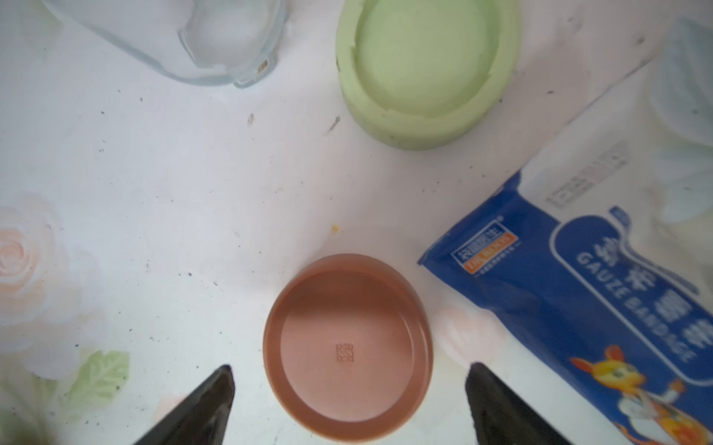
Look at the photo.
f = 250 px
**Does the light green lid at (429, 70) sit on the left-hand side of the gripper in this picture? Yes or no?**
no

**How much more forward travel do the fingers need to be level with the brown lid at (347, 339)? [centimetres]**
2.2 centimetres

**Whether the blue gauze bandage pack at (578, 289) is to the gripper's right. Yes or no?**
yes

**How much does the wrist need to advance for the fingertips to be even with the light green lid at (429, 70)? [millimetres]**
82 millimetres

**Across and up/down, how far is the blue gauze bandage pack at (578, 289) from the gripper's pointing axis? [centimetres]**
right by 8.5 centimetres; up by 2.9 centimetres

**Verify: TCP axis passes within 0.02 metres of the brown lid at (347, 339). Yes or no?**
yes

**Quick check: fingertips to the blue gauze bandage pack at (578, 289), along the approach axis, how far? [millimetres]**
12 millimetres

